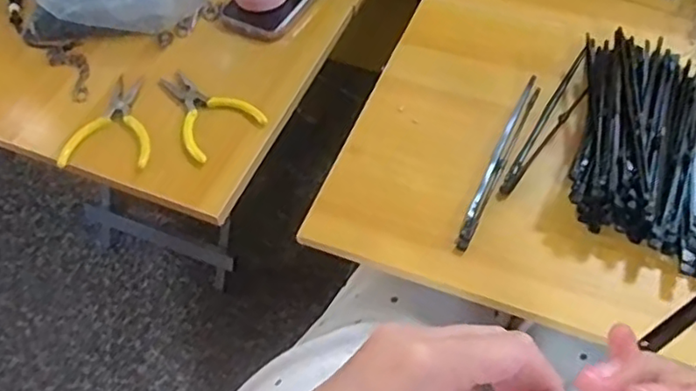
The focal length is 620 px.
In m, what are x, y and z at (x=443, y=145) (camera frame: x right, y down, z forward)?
(0.080, -0.042, 0.516)

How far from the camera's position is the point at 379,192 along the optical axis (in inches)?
19.43

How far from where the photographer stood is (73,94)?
61.4 cm

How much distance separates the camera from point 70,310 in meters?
1.021

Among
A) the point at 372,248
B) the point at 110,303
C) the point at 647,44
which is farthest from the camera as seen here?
the point at 110,303

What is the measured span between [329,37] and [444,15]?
0.122 metres

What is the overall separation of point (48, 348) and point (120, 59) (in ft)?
1.880

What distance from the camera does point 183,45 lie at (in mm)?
647

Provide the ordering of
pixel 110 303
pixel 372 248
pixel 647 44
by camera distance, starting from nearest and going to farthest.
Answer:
pixel 372 248, pixel 647 44, pixel 110 303

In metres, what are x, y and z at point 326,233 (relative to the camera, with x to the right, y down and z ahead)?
(-0.016, 0.029, 0.473)

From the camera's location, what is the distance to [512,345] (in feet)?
0.790

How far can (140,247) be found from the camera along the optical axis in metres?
1.071

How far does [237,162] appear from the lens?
55.8cm

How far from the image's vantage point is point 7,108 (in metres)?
0.615

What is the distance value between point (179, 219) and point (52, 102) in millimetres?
501

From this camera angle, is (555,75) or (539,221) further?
(555,75)

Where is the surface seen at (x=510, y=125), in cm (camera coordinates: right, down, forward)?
(13.7, -5.9, 51.8)

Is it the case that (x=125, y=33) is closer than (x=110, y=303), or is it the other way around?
(x=125, y=33)

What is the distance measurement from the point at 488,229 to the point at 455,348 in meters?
0.241

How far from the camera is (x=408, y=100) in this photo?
0.540 meters

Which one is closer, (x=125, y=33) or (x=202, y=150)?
(x=202, y=150)

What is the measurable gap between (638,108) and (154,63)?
45.1 cm
